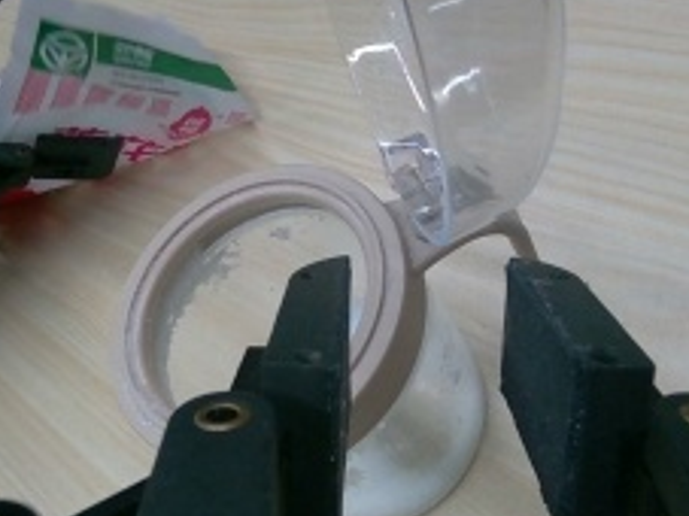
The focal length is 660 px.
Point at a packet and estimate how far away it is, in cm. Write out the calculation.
Position in the image: (107, 74)
Edges: (10, 61), (245, 123)
Span in pixels = √((245 − 10)² + (123 − 61)²) = 243 px
Physical span ≈ 10.6 cm
Depth = focal length × physical span / span in pixels = 660 × 10.6 / 243 = 28.8 cm
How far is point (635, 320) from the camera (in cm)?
21.6
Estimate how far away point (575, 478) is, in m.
0.078
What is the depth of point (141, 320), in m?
0.168
